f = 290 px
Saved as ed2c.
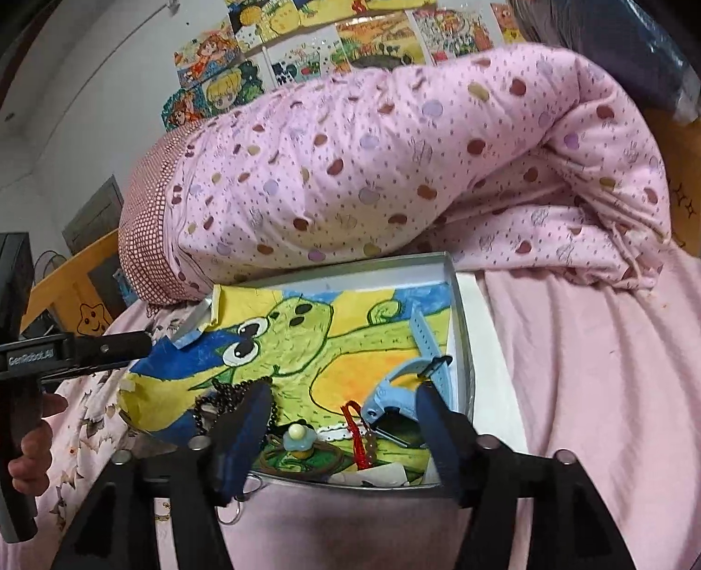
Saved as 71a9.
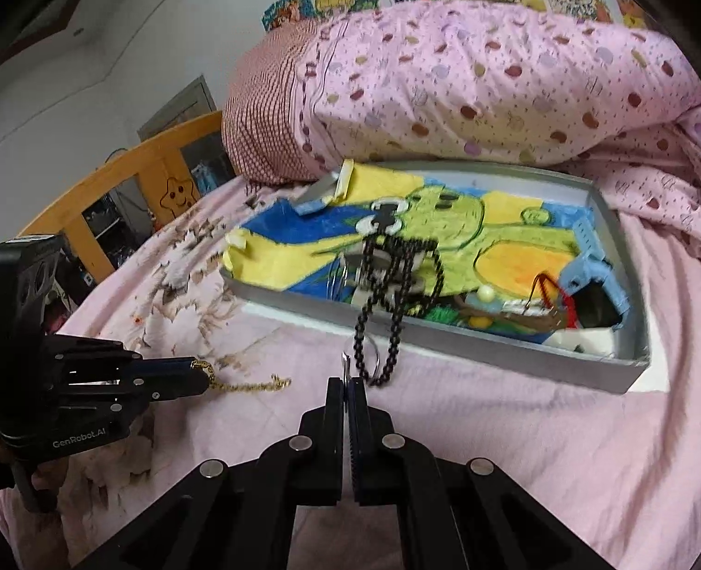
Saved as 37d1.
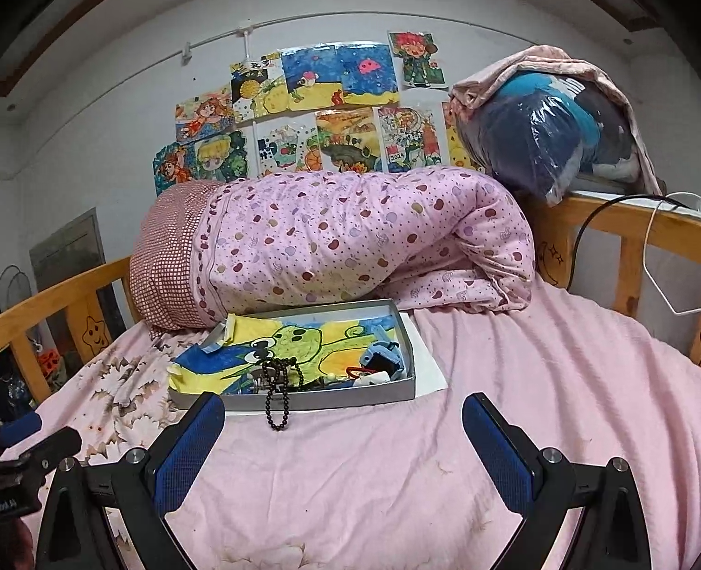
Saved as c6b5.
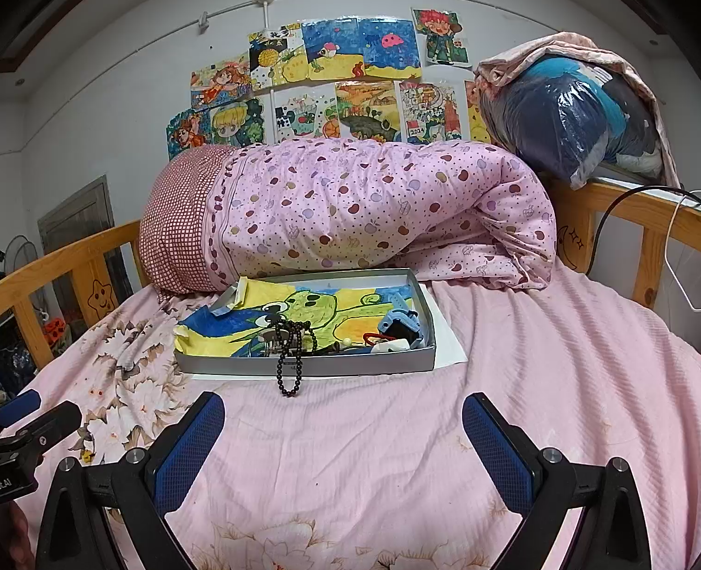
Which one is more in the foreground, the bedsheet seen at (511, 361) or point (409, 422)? point (409, 422)
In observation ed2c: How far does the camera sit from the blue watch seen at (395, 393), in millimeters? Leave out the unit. 149
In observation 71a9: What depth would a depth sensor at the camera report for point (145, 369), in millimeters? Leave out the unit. 143
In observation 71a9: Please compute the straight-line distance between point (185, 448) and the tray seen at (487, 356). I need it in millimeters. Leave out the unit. 199
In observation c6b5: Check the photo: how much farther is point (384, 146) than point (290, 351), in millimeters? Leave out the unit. 276
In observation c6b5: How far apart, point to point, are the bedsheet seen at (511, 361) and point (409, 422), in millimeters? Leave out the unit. 141
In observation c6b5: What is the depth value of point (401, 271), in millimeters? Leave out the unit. 516
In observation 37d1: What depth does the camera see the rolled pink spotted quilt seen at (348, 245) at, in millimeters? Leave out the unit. 480
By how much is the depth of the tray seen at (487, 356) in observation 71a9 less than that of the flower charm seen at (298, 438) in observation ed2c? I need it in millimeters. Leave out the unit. 25
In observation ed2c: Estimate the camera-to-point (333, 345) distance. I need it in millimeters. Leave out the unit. 276
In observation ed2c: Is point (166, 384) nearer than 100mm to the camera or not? no
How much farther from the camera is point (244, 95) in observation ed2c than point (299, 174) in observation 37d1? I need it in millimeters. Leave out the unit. 179
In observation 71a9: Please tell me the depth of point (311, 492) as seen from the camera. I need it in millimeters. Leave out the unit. 60
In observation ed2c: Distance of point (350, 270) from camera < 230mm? no
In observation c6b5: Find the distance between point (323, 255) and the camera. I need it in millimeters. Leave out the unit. 508
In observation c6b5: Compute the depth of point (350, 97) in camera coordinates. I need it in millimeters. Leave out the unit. 1025
